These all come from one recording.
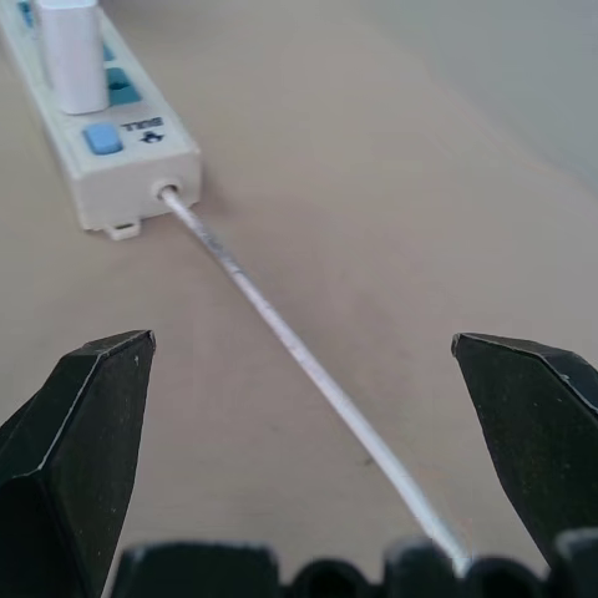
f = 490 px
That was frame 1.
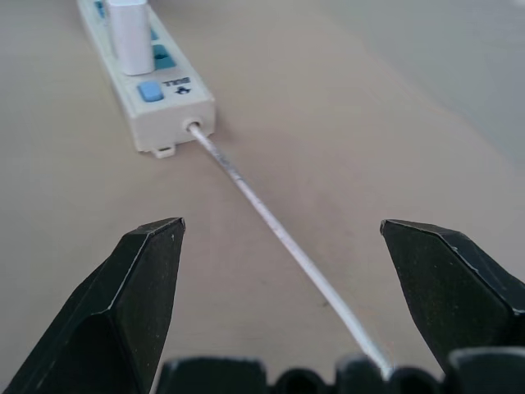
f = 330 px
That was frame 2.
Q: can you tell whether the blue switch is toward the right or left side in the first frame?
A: Left
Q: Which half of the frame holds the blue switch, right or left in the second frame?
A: Left
